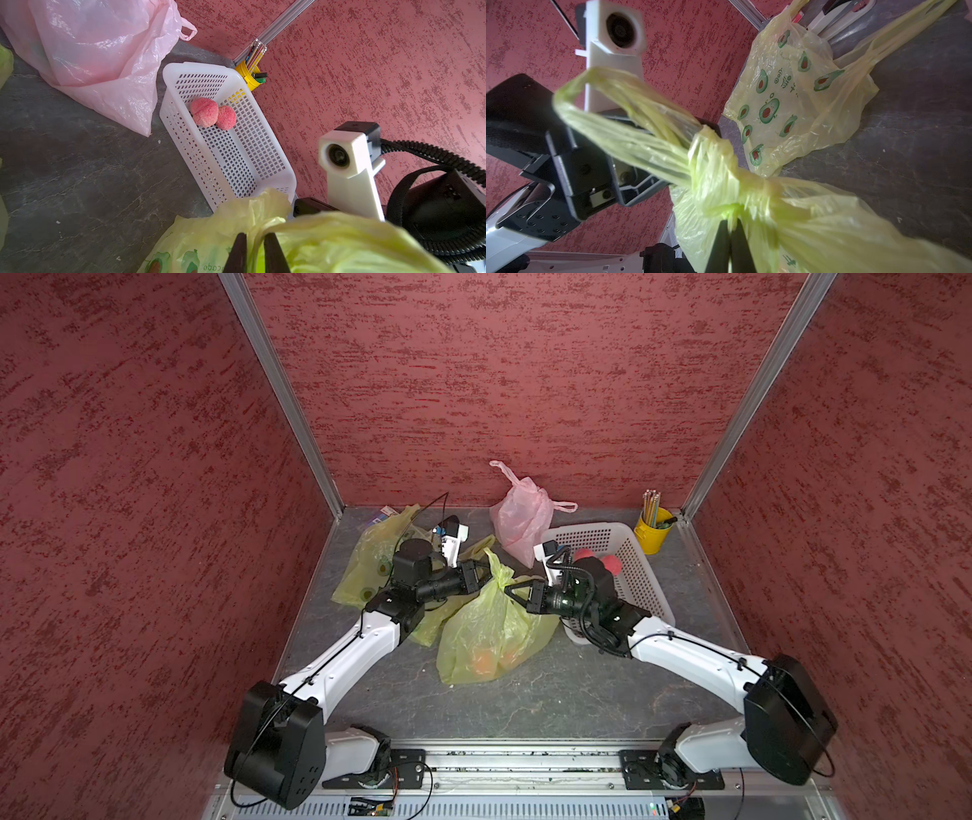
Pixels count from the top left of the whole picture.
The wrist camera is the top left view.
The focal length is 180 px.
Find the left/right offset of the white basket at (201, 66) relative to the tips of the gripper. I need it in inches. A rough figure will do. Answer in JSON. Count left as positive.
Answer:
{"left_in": 5}
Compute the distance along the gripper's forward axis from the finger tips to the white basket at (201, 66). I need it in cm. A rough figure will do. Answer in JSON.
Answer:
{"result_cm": 34}
